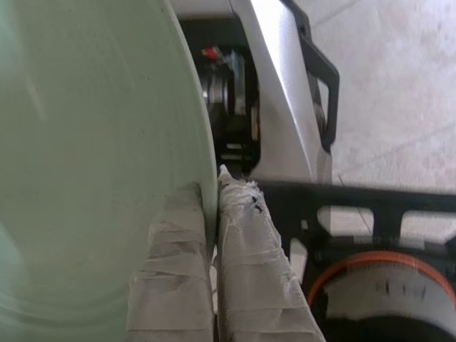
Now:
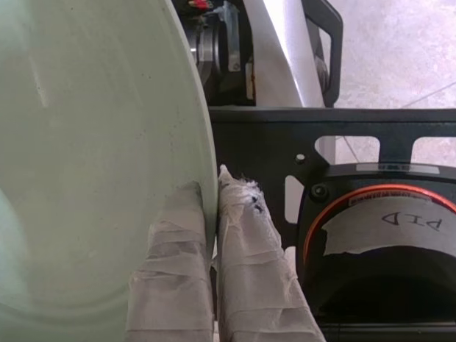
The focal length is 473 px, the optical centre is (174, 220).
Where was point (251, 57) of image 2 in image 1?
[256, 103]
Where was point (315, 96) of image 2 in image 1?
[314, 141]
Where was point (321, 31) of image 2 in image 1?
[319, 81]
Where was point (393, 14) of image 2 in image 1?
[384, 68]
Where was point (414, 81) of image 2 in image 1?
[402, 127]
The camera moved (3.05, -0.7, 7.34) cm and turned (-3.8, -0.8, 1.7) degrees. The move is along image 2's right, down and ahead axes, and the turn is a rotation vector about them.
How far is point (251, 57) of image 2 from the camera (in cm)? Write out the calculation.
In image 1: (256, 103)
Lens distortion: small
Without the rotation = (256, 103) rotated by (3.8, 0.8, -1.7) degrees = (260, 66)
Disparity in x = 260 − 251 = 9 px, too small to triangulate
Depth ≈ 82.5 cm
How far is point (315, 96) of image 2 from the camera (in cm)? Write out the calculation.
In image 1: (314, 141)
Lens distortion: small
Without the rotation = (314, 141) rotated by (3.8, 0.8, -1.7) degrees = (320, 104)
Disparity in y = 104 − 96 = 8 px, too small to triangulate
Depth ≈ 78.1 cm
